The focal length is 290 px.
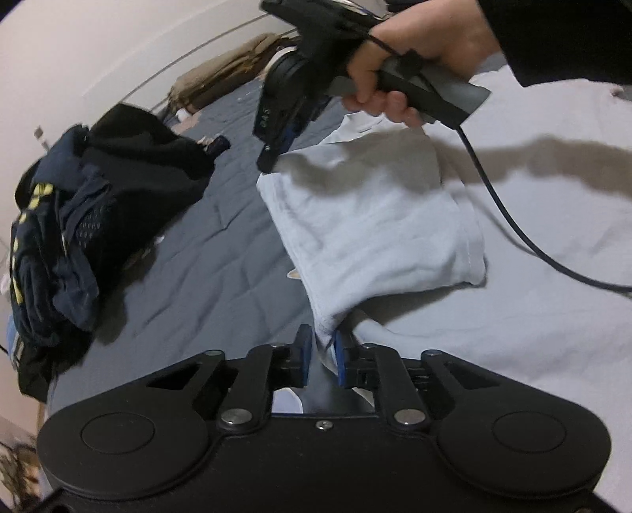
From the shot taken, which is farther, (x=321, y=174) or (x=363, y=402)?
(x=321, y=174)

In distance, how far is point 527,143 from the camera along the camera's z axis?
0.801 feet

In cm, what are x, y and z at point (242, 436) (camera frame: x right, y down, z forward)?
(-1.8, 3.8, 5.3)

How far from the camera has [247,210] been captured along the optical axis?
13.84 inches

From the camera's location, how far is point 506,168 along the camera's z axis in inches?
9.19

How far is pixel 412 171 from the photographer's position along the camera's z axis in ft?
0.752

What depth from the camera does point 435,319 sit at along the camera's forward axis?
0.174 m

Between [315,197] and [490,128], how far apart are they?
23.3cm

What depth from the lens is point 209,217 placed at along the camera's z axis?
38.2 centimetres

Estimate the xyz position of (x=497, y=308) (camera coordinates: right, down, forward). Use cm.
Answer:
(10.8, 3.0, 16.0)

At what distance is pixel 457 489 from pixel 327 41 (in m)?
0.230

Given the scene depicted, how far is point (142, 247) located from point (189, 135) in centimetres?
64.3

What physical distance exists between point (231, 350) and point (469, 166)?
0.897ft

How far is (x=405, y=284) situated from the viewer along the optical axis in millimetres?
175

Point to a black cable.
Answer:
(519, 232)

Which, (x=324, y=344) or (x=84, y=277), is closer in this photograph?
(x=324, y=344)

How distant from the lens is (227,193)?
0.406 meters

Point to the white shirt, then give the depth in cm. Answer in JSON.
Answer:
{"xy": [533, 315], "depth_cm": 14.5}
